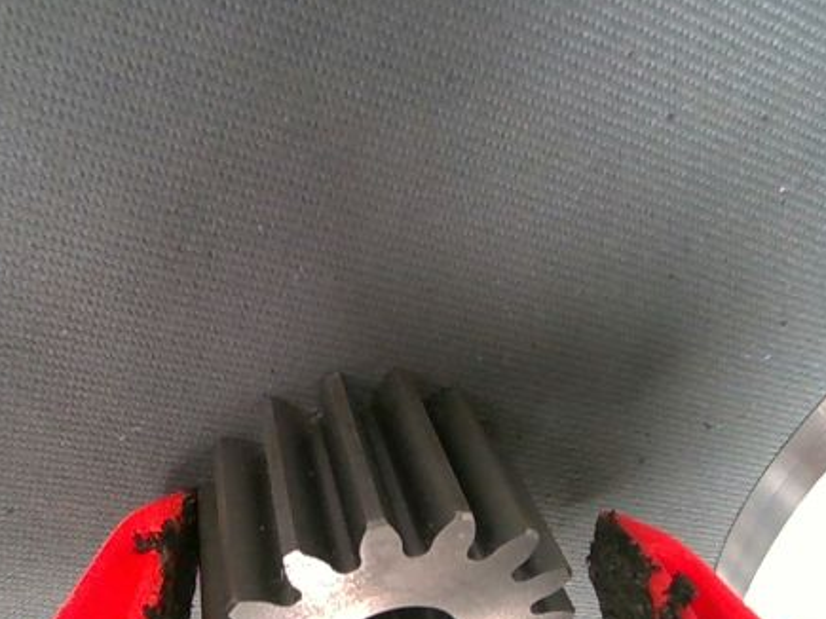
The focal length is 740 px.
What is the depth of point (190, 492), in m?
0.092
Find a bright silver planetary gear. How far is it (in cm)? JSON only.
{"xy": [382, 568], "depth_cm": 7.5}
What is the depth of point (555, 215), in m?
0.081
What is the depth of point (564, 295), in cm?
8.7
